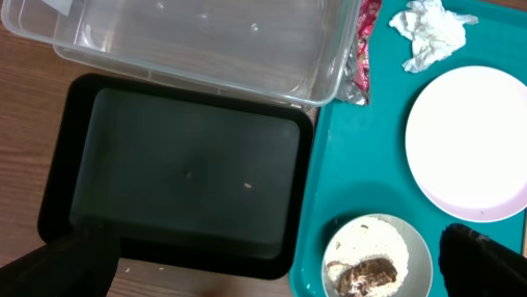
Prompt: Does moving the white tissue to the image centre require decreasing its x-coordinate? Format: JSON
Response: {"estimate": "yes"}

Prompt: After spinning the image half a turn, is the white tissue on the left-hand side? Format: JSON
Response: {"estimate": "yes"}

